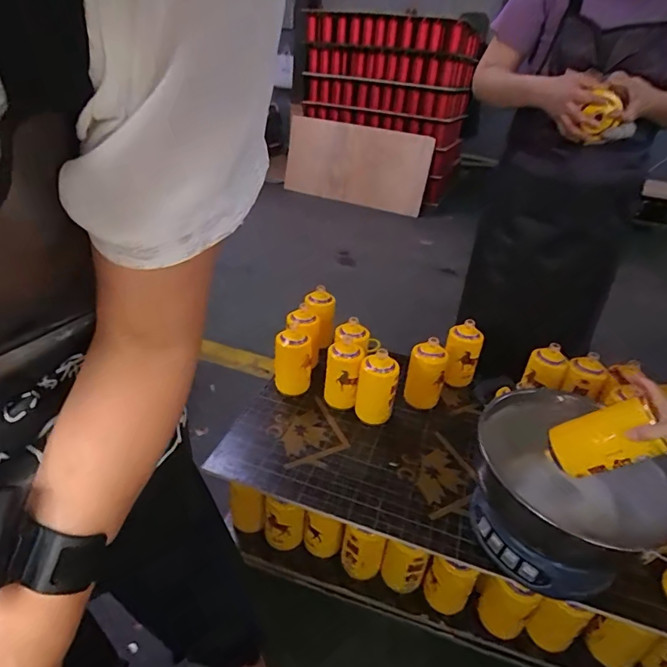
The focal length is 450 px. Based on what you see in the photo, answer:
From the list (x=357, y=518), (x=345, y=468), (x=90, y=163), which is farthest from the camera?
(x=345, y=468)

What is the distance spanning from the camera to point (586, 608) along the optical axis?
79.6 cm

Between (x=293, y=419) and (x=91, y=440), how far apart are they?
2.680ft

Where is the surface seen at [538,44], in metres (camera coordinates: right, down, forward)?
(0.456, -0.642, 1.009)

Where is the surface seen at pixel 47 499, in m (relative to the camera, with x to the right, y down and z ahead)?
(-0.186, 0.107, 0.294)

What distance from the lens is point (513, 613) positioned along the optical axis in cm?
90.1

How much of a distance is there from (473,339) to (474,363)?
6.5cm

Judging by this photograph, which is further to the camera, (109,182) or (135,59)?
(109,182)

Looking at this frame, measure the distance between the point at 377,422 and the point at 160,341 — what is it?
2.802 ft

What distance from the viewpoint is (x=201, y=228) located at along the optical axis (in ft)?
0.80

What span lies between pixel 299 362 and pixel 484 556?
1.900ft

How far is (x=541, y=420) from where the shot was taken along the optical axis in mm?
851

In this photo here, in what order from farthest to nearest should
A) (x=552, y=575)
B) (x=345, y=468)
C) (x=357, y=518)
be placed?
(x=345, y=468)
(x=357, y=518)
(x=552, y=575)

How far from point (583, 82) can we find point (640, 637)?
1097 mm

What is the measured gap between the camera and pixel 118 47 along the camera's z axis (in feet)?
0.52

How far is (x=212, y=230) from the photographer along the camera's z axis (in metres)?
0.25

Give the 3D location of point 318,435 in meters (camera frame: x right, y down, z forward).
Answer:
(-0.036, 0.239, 1.059)

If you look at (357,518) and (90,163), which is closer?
(90,163)

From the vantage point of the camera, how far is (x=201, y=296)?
325 millimetres

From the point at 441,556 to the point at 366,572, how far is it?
7.06 inches

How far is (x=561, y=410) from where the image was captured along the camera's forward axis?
89.8 centimetres

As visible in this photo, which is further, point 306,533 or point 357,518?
point 306,533

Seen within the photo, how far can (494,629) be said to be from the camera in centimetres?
93.7
